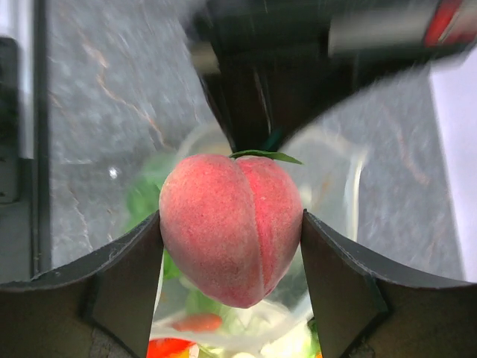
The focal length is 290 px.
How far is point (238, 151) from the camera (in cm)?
16.8
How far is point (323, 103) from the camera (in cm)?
13.2
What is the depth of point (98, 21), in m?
0.396
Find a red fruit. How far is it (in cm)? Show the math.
Position in the image: (231, 212)
Opposite edges: (226, 304), (233, 160)
Apparent span = sqrt((233 - 226)^2 + (304 - 160)^2) = 144 px
True span ≈ 6.4 cm
Distance = focal length * true span / apparent span = 290 * 6.4 / 144 = 12.9 cm
